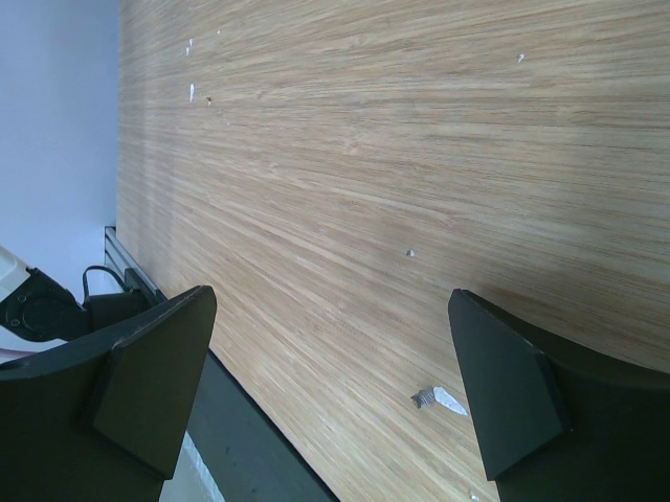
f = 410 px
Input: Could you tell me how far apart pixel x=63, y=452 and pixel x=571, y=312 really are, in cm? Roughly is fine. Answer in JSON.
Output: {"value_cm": 13}
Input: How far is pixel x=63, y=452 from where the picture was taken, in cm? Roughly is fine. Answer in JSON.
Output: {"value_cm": 7}
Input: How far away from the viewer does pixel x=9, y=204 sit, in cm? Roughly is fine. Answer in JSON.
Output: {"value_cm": 65}
